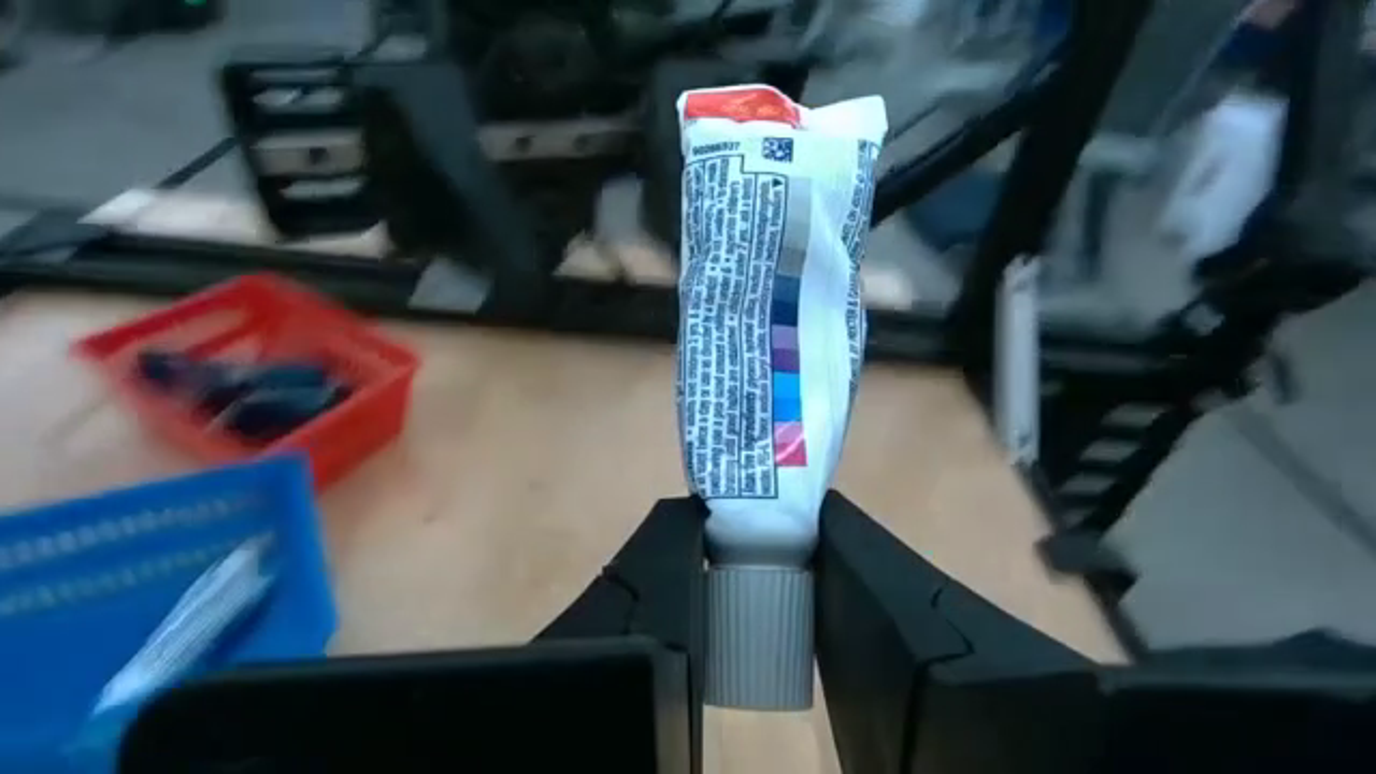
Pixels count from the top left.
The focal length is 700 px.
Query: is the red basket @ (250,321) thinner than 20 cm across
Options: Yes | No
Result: Yes
